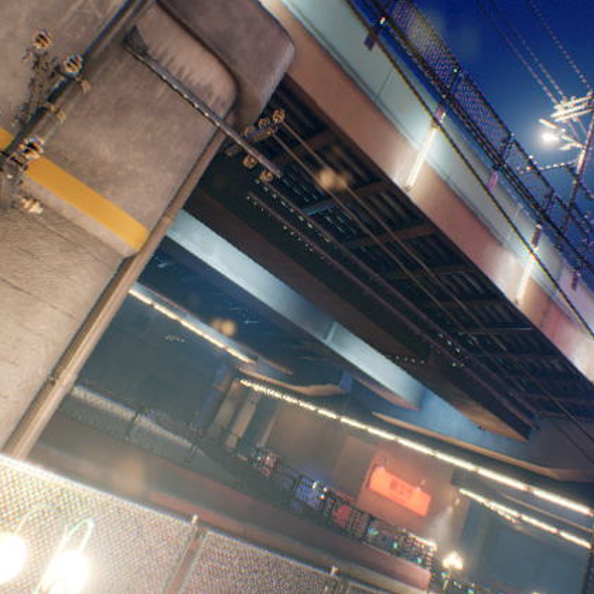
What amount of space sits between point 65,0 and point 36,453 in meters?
12.4

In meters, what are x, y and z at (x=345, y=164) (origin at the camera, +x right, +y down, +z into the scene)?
(1.15, -3.20, 10.73)

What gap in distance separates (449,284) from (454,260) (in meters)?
1.50

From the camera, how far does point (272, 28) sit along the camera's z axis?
7.14 meters

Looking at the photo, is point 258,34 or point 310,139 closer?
point 258,34

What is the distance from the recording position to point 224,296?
1124 inches

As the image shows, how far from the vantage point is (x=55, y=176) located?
5436 mm

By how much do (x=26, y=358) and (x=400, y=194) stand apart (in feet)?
26.6

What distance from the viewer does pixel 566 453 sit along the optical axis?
1841 cm

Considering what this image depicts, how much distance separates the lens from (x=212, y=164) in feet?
36.7

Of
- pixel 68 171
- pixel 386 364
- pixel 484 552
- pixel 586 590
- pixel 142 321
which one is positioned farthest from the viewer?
pixel 484 552

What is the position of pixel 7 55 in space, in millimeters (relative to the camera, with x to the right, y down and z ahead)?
(-3497, -2918, 5069)

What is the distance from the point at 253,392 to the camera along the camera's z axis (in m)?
55.7

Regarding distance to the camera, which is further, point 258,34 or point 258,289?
point 258,289

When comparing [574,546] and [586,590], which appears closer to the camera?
[586,590]

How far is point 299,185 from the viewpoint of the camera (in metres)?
12.2

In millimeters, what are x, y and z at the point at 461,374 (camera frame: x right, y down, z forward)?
(5964, 2742, 17164)

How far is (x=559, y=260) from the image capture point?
14.1 metres

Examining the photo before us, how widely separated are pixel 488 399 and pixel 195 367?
125ft

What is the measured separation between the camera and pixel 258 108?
727 centimetres

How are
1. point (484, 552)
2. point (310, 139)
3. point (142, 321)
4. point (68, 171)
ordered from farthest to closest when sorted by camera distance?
point (484, 552)
point (142, 321)
point (310, 139)
point (68, 171)

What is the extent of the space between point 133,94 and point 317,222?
307 inches

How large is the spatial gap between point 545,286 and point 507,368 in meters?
4.98
